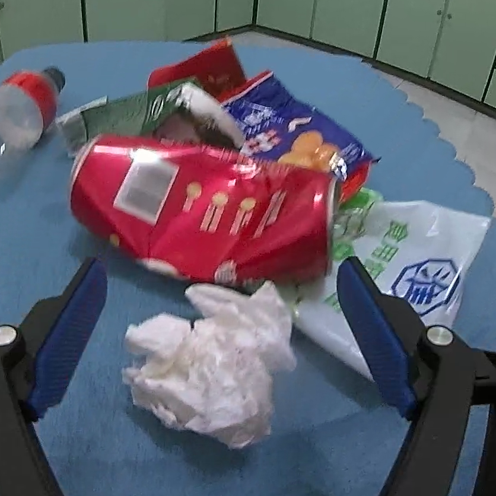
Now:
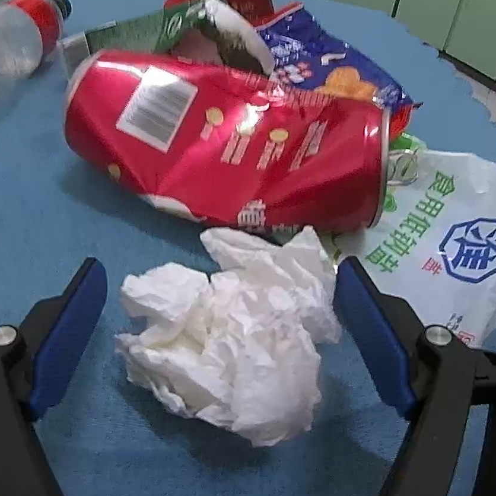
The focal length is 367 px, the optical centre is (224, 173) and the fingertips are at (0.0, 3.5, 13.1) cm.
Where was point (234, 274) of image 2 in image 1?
[212, 320]
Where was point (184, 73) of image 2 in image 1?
[167, 154]
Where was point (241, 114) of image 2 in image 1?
[216, 187]
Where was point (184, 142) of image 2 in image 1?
[169, 214]
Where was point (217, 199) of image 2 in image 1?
[198, 261]
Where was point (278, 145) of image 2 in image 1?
[247, 212]
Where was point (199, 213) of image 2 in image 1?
[184, 273]
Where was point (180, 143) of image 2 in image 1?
[166, 216]
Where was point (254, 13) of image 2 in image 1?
[229, 83]
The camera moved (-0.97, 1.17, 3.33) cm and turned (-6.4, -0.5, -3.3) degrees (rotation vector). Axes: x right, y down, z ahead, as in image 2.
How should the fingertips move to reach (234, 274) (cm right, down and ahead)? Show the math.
In image 1: (212, 320)
Lens distortion: too large to triangulate
Depth by eye: about 9.7 cm
Right of the camera = (x - centre x) * depth / focal length = (234 - 224) * 9.7 / 367 = 0.3 cm
Down from the camera = (y - centre y) * depth / focal length = (274 - 173) * 9.7 / 367 = 2.7 cm
Offset = (right, down, depth) - fingertips = (0.3, 2.7, 9.7) - (0.0, 3.5, 13.1) = (0.3, -0.8, -3.4) cm
Between the fingers? maybe
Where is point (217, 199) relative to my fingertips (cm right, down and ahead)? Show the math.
In image 1: (198, 261)
Lens distortion: small
Without the rotation = (198, 261) rotated by (6.4, 0.5, 3.3) degrees = (198, 217)
Disparity in x = 198 - 217 = -19 px
Pixels from centre = 198 - 224 = -26 px
Depth = (focal length * move right - pixels from centre * move ahead) / disparity = (367 * (-0.97) - (-26) * 3.33) / (-19) = (-355.99 - (-86.58)) / (-19) = -269.41 / (-19) = 14.2 cm
Right of the camera = (x - centre x) * depth / focal length = (217 - 224) * 14.2 / 367 = -0.3 cm
Down from the camera = (y - centre y) * depth / focal length = (199 - 173) * 14.2 / 367 = 1.0 cm
Offset = (right, down, depth) - fingertips = (-0.3, 1.0, 14.2) - (0.0, 3.5, 13.1) = (-0.3, -2.5, 1.1) cm
Between the fingers? no
